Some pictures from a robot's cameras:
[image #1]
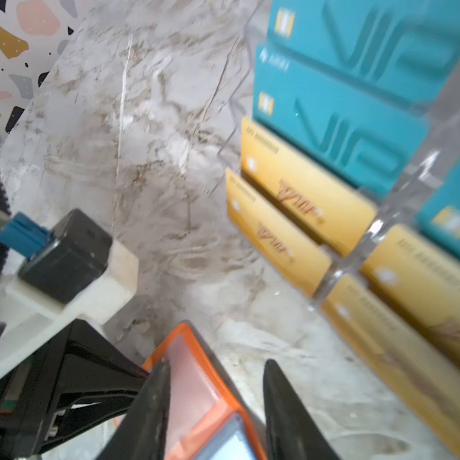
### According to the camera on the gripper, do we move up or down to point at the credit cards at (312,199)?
Move the hand up.

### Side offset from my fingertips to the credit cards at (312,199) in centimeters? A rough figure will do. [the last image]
5 cm to the right, more or less.

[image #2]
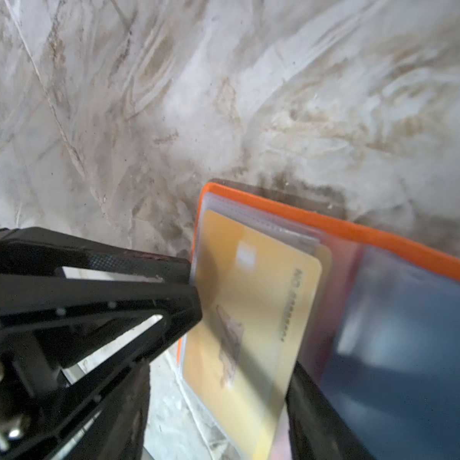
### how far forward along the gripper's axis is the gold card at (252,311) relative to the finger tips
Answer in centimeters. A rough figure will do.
I'd say 1 cm.

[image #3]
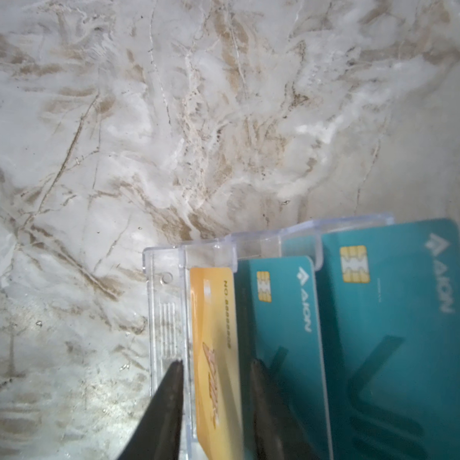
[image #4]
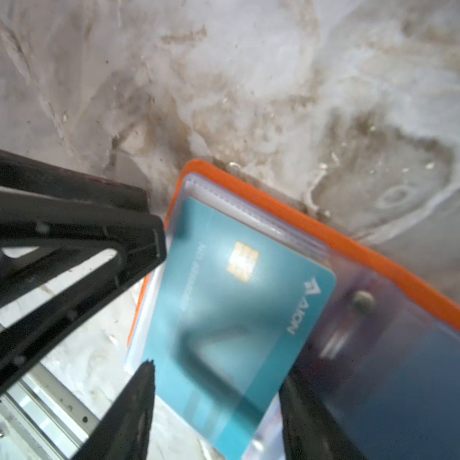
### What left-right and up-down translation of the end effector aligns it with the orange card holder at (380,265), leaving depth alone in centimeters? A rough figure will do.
5 cm to the right and 4 cm up.

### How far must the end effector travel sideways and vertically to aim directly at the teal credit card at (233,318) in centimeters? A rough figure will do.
1 cm to the right and 2 cm up, roughly.

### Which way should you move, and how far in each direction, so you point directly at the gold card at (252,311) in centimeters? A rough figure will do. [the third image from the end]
Move 1 cm to the right and 2 cm up to align with the gold card at (252,311).

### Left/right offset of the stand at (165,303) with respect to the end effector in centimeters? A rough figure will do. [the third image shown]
Something like 3 cm to the left.

